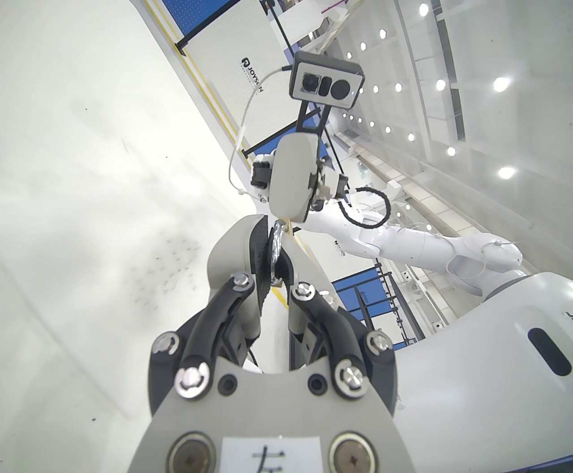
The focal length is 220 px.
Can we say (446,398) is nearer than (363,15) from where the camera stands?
Yes

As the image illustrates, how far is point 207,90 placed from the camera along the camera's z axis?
262.3 cm

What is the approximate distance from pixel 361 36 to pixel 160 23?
5.533 metres

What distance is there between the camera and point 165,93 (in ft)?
1.425

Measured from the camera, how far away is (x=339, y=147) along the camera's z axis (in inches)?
256.37

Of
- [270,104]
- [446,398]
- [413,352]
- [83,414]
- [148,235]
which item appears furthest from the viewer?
[270,104]

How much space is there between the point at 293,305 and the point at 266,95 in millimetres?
3115

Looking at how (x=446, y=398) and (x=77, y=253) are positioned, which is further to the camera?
(x=446, y=398)

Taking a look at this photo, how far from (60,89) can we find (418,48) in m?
6.573

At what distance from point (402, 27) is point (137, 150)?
672.1cm

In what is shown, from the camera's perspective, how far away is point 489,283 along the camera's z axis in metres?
0.421

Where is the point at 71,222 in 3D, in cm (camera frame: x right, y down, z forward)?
(-19.1, -1.3, 18.7)

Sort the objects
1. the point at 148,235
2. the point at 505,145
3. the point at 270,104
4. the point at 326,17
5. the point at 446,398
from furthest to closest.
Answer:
the point at 326,17, the point at 505,145, the point at 270,104, the point at 446,398, the point at 148,235

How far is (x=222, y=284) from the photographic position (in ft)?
0.318

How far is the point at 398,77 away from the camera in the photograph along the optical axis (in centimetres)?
506.1

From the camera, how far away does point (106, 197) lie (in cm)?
23.0

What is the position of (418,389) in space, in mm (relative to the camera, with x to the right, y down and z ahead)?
(231, 253, 336)

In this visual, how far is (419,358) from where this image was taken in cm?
37.8

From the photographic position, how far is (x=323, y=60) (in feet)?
0.619

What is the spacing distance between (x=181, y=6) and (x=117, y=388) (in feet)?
11.360

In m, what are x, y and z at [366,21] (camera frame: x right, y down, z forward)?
(2.208, -5.393, 4.962)

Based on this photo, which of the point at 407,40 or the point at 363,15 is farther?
the point at 363,15

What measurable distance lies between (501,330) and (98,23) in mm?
809
